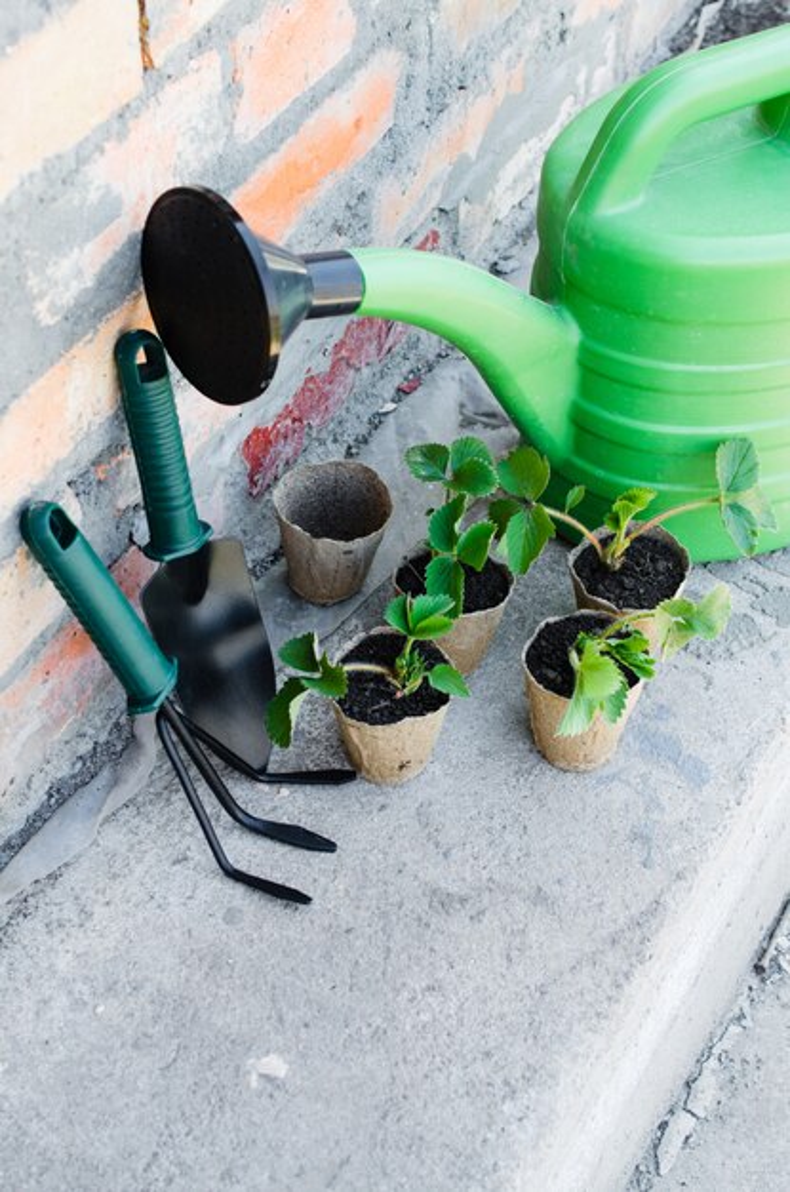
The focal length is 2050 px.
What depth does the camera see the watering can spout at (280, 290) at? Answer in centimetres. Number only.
91.1

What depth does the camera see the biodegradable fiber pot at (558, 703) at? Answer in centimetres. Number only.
101.9

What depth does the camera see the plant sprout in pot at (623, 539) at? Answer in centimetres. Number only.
108.8

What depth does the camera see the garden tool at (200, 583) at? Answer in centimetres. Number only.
105.5

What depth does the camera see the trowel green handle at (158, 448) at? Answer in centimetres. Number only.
97.8

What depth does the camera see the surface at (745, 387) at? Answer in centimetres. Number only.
107.9

